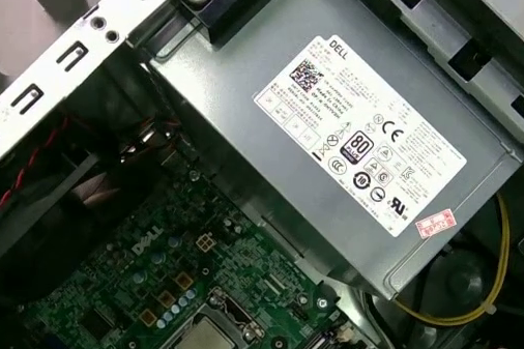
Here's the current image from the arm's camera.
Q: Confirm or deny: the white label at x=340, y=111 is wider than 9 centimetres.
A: No.
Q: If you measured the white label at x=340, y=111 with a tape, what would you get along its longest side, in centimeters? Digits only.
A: 7.7
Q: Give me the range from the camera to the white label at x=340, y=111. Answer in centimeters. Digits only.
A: 16.1
